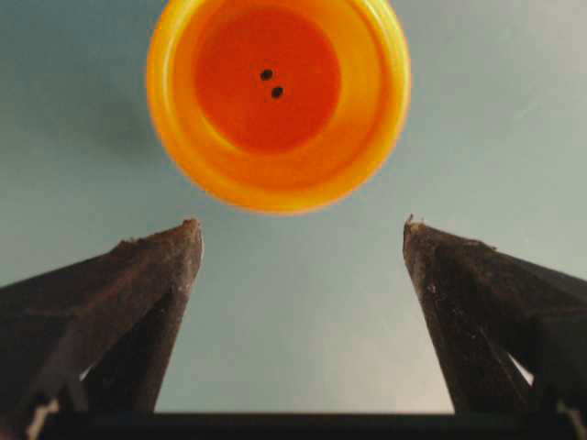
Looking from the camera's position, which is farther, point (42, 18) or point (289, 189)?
point (42, 18)

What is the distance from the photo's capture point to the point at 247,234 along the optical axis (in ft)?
0.657

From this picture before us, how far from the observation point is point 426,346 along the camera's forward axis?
0.702ft

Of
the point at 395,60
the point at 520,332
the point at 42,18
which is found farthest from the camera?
the point at 42,18

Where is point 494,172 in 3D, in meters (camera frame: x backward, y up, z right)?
(-0.203, 0.015, 0.074)

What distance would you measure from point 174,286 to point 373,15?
0.077 metres

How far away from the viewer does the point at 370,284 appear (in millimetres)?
208

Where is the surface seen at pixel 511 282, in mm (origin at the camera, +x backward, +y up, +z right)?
(-101, -12, 40)

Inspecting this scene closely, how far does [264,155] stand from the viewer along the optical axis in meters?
0.190

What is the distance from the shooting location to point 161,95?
13.0cm

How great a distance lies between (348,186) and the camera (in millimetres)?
138

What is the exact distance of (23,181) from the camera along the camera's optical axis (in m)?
0.190

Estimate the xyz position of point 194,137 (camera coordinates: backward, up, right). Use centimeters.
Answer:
(-15.0, 2.0, -2.3)

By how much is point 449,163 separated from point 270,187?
86 mm

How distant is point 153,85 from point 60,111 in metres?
0.071

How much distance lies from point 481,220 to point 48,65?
154 mm

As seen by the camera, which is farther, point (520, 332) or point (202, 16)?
point (202, 16)

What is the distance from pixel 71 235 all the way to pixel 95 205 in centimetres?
1.3

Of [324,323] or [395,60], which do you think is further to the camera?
[324,323]

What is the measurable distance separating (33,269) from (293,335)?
9.2 centimetres

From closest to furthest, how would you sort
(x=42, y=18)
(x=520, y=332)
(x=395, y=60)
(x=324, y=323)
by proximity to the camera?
(x=520, y=332) < (x=395, y=60) < (x=42, y=18) < (x=324, y=323)

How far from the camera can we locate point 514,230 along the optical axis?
0.208 m

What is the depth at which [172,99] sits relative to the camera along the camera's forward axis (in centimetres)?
13.3
